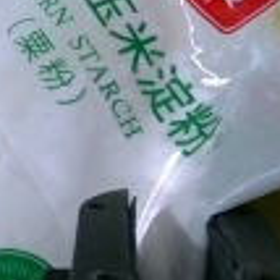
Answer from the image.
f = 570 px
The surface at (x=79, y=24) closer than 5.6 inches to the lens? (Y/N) Y
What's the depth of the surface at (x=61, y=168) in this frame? around 3.7 inches
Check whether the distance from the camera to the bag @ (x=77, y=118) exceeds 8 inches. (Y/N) N
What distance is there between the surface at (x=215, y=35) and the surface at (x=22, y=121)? around 1.5 inches
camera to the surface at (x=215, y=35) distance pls around 4.1 inches
